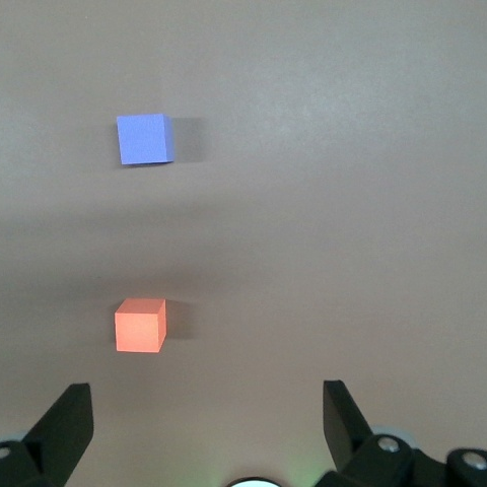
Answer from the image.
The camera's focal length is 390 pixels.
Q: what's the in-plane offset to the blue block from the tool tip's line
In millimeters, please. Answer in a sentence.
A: For a straight-on approach to the blue block, shift the end effector 99 millimetres left and 160 millimetres up.
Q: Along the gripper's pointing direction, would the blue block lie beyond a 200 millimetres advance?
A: Yes.
